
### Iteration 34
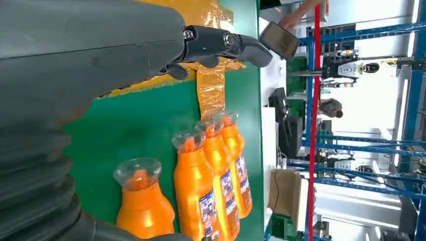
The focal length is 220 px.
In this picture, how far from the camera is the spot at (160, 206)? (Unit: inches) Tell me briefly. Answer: 12.6 inches or so.
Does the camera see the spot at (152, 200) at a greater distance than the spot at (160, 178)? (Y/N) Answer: N
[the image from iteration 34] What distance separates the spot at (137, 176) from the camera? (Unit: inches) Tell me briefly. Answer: About 11.7 inches.
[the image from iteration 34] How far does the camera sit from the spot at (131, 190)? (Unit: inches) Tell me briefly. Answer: Roughly 11.6 inches from the viewpoint.

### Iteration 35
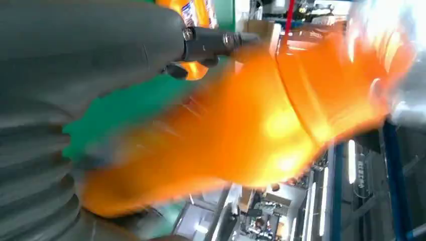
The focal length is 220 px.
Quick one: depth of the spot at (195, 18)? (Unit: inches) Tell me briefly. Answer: That's 18.0 inches.
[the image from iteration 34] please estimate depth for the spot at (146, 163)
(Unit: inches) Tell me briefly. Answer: Roughly 12.7 inches from the viewpoint.
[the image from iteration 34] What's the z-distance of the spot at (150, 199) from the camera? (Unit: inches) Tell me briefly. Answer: 12.0 inches, roughly.
